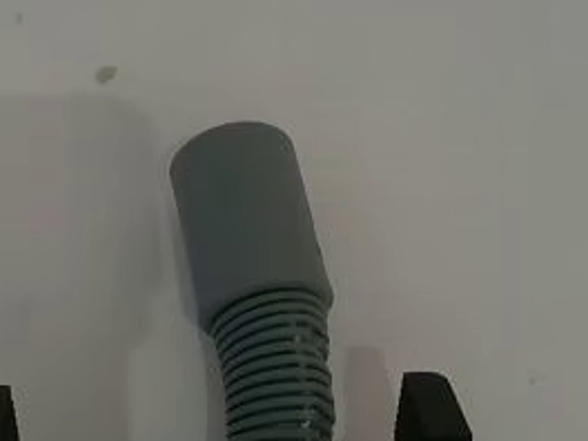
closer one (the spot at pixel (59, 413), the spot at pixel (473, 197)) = spot at pixel (59, 413)
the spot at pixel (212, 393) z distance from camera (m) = 0.175
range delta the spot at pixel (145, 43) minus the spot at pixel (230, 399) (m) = 0.062
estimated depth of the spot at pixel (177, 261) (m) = 0.186
